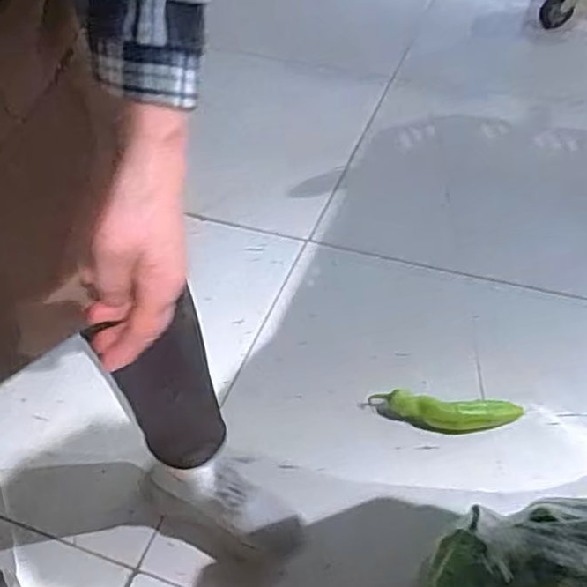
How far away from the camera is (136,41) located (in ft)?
1.254

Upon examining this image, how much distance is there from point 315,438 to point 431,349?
299 mm

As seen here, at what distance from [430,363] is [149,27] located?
1.034 metres

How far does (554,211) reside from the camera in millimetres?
1802

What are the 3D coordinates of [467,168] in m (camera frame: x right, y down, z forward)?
(0.437, -0.313, 1.862)

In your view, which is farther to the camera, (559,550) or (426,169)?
(426,169)

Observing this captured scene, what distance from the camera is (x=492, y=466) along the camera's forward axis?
112.4 centimetres

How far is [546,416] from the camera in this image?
1229 millimetres

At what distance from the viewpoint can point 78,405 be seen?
3.706ft

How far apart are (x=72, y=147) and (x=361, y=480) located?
76.2 centimetres

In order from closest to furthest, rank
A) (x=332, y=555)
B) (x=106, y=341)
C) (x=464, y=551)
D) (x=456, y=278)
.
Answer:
(x=106, y=341), (x=464, y=551), (x=332, y=555), (x=456, y=278)

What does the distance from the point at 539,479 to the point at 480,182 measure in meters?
0.899

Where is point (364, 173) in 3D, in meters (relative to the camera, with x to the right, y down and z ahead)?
(0.178, -0.314, 1.890)

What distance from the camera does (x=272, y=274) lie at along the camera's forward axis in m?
1.447

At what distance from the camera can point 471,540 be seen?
2.802 ft

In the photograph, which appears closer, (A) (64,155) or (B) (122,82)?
(B) (122,82)

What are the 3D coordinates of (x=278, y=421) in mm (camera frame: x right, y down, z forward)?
(-32, 248, 1278)

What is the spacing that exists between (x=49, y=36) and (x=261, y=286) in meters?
0.956

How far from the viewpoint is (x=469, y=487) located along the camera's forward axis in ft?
3.632

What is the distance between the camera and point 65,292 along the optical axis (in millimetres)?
556

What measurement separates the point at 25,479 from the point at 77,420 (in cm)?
13.2

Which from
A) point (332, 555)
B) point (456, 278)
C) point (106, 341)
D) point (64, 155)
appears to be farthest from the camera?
point (456, 278)
